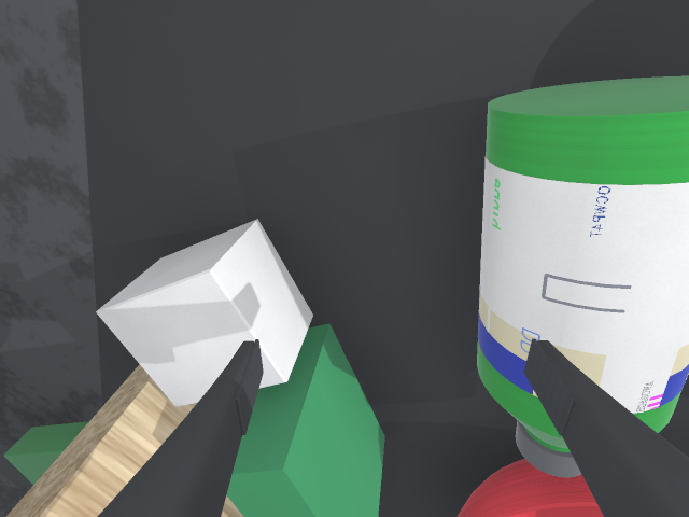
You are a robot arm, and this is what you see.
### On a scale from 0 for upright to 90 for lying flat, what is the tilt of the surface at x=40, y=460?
Approximately 90°

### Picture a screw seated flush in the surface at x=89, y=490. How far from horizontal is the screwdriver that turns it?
Approximately 0°

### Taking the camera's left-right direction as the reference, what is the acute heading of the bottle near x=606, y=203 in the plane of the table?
Approximately 83°

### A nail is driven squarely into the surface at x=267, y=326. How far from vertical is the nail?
Approximately 90°

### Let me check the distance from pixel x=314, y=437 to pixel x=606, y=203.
Approximately 13.2 cm

